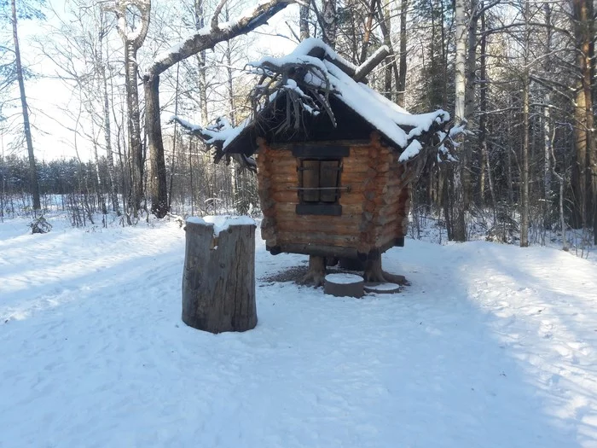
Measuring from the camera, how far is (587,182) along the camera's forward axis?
1156 centimetres

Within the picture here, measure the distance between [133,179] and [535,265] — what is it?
12104 mm

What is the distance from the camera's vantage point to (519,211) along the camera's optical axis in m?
12.1

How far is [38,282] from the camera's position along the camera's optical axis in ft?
21.7

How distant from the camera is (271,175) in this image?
23.9ft

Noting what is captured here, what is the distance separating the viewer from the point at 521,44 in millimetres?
12594

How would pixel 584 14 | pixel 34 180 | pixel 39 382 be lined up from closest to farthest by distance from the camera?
pixel 39 382 < pixel 584 14 < pixel 34 180

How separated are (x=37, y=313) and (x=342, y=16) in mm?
12360

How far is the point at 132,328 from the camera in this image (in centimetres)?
473

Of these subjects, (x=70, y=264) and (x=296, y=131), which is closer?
(x=296, y=131)

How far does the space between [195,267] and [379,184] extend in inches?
133

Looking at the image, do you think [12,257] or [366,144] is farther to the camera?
[12,257]

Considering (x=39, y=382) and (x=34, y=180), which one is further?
(x=34, y=180)

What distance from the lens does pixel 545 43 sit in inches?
574

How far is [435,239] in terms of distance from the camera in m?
12.9

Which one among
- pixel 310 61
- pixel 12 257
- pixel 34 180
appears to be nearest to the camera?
pixel 310 61

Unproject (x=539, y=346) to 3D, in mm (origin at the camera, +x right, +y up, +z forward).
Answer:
(2538, -1294, 4172)

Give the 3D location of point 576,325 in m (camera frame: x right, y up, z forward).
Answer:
(3.26, -1.19, 4.65)

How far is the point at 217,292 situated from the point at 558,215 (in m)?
13.2

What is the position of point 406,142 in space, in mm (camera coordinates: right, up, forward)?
(1673, 1269, 6141)

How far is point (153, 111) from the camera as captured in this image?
1393 cm

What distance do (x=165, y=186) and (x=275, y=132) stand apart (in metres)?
8.54

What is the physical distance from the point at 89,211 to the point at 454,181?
11884mm
